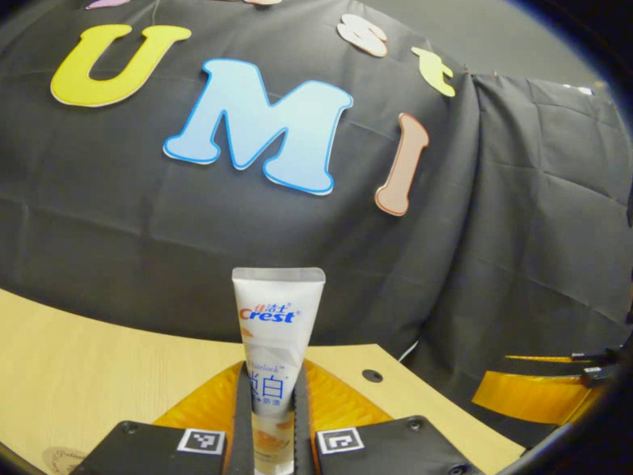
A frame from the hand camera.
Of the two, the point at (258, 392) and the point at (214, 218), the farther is the point at (214, 218).
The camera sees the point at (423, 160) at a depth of 32 in.
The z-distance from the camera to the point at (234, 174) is 22 in.
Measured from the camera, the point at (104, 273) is 17 in away.
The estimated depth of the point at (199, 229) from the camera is 21 in.
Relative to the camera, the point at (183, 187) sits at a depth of 20 in.
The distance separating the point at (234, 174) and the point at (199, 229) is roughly 6 in.
